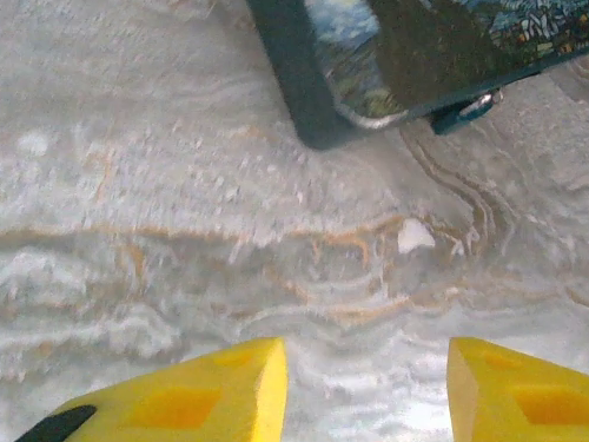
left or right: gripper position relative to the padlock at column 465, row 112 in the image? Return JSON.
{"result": "left"}

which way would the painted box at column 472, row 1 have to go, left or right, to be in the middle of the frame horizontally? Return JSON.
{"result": "left"}

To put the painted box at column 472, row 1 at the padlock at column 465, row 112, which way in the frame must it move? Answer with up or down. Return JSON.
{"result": "down"}

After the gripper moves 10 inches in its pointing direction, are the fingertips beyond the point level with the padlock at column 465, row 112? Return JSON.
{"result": true}

